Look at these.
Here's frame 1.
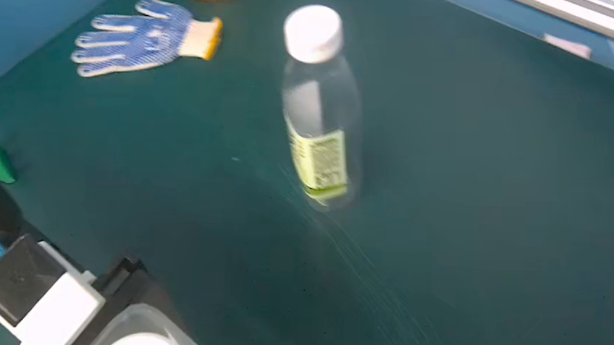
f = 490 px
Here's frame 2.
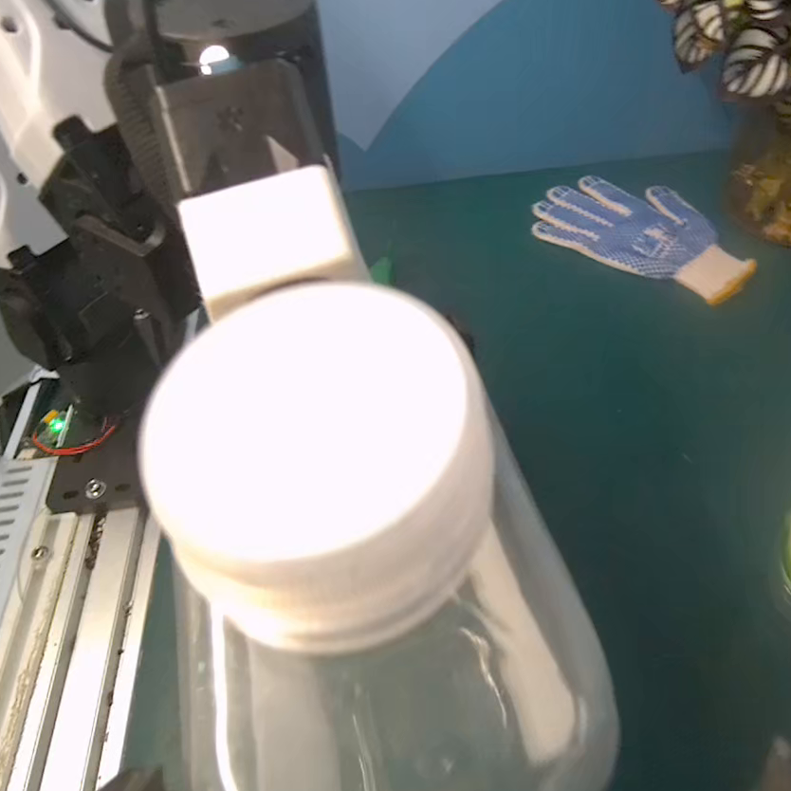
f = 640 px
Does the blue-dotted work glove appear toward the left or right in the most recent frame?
right
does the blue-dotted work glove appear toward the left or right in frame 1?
left
